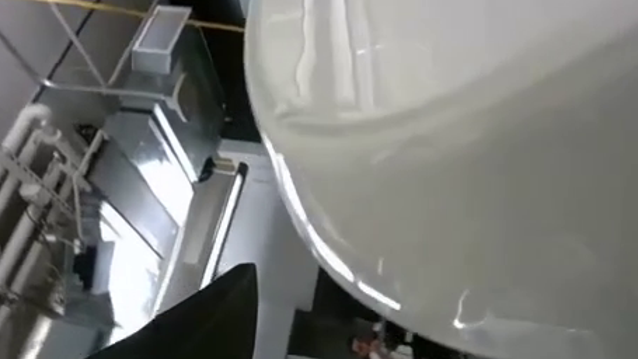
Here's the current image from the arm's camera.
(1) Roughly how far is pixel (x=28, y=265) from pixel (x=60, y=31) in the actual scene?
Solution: Roughly 137 centimetres.
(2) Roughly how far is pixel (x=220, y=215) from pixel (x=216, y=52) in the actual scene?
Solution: Roughly 131 centimetres.
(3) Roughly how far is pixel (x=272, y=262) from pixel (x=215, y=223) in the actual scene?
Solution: Roughly 67 centimetres.
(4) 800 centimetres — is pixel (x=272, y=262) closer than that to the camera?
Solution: Yes.
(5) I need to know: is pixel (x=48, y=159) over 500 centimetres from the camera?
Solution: No.
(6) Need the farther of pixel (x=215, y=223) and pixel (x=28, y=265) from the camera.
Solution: Pixel (x=215, y=223).
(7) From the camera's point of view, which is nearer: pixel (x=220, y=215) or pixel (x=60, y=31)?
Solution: Pixel (x=60, y=31).
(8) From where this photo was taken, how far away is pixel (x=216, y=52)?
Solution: Roughly 360 centimetres.
